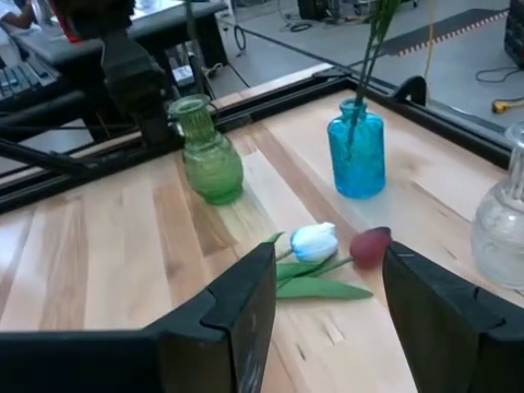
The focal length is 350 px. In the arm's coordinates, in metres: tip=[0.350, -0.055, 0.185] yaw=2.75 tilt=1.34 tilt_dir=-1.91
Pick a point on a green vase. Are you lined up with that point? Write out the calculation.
Green vase: at (210, 154)
Where the gripper would land, going straight down: below the picture
Gap right in the picture ≈ -0.137 m
Gap up in the picture ≈ 0.300 m
Picture right, in the arm's axes = (cos(yaw), sin(yaw)) = (cos(2.75), sin(2.75)) = (-0.924, 0.382)
Picture up, in the arm's axes = (-sin(yaw), cos(yaw)) = (-0.382, -0.924)
Move = gap right · picture right + gap up · picture up = -0.137 · (-0.924, 0.382) + 0.300 · (-0.382, -0.924) = (0.012, -0.330) m
Goal = tip + move = (0.350, -0.055) + (0.012, -0.330) = (0.362, -0.385) m
Length of the move = √(0.012² + (-0.330)²) = 0.330 m
Lined up (within 0.02 m)? 0.330 ≥ 0.02, so no
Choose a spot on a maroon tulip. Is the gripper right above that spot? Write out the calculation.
Maroon tulip: at (370, 243)
Where the gripper would land, going straight down: below the picture
Gap right in the picture ≈ 0.027 m
Gap up in the picture ≈ 0.169 m
Picture right, in the arm's axes = (cos(yaw), sin(yaw)) = (cos(2.75), sin(2.75)) = (-0.924, 0.382)
Picture up, in the arm's axes = (-sin(yaw), cos(yaw)) = (-0.382, -0.924)
Move = gap right · picture right + gap up · picture up = 0.027 · (-0.924, 0.382) + 0.169 · (-0.382, -0.924) = (-0.090, -0.146) m
Goal = tip + move = (0.350, -0.055) + (-0.090, -0.146) = (0.260, -0.201) m
Length of the move = √((-0.090)² + (-0.146)²) = 0.172 m
Lined up (within 0.02 m)? 0.172 ≥ 0.02, so no
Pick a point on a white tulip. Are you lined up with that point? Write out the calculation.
White tulip: at (314, 240)
Where the gripper would land, going straight down: below the picture
Gap right in the picture ≈ -0.023 m
Gap up in the picture ≈ 0.177 m
Picture right, in the arm's axes = (cos(yaw), sin(yaw)) = (cos(2.75), sin(2.75)) = (-0.924, 0.382)
Picture up, in the arm's axes = (-sin(yaw), cos(yaw)) = (-0.382, -0.924)
Move = gap right · picture right + gap up · picture up = -0.023 · (-0.924, 0.382) + 0.177 · (-0.382, -0.924) = (-0.046, -0.172) m
Goal = tip + move = (0.350, -0.055) + (-0.046, -0.172) = (0.304, -0.227) m
Length of the move = √((-0.046)² + (-0.172)²) = 0.178 m
Lined up (within 0.02 m)? 0.178 ≥ 0.02, so no
